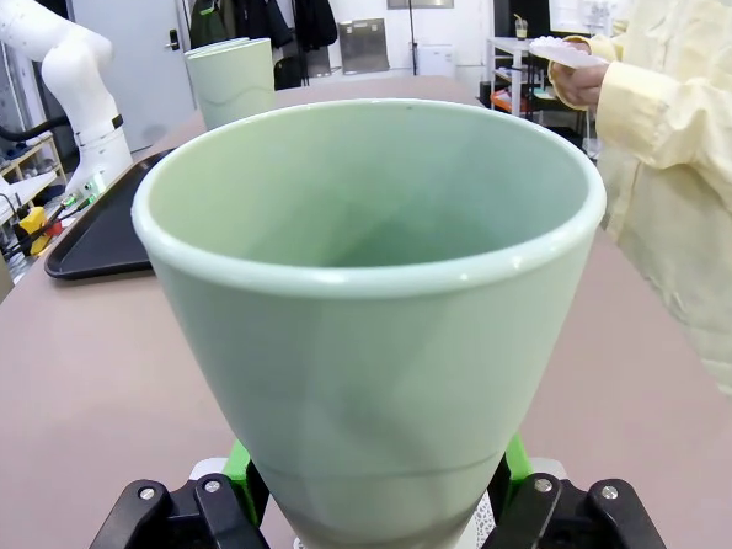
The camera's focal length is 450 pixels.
What is the distance between the camera and the spot at pixel (x=448, y=224)?
A) 7.2 centimetres B) 12.0 centimetres
B) 12.0 centimetres

From the camera's point of view, which is nearer: the spot at pixel (x=443, y=4) or the spot at pixel (x=105, y=316)?
A) the spot at pixel (x=443, y=4) B) the spot at pixel (x=105, y=316)
B) the spot at pixel (x=105, y=316)

What is the depth value of the spot at pixel (x=79, y=353)?
A) 28.3 centimetres B) 13.9 centimetres
A) 28.3 centimetres

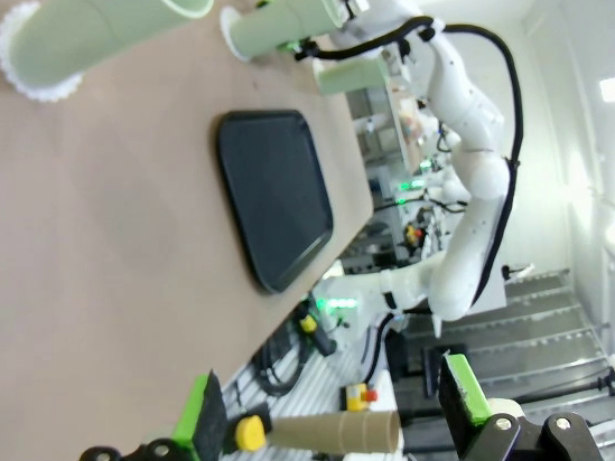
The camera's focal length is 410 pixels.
What is the distance between the camera and the spot at pixel (x=263, y=245)?
A) 57.2 centimetres B) 121.7 centimetres
A) 57.2 centimetres

From the camera's point of view, which is nearer: the spot at pixel (x=611, y=453) or the spot at pixel (x=501, y=326)?
A) the spot at pixel (x=501, y=326) B) the spot at pixel (x=611, y=453)
B) the spot at pixel (x=611, y=453)

What is the depth value of the spot at pixel (x=154, y=94)?
A) 40.9 centimetres B) 61.5 centimetres
A) 40.9 centimetres

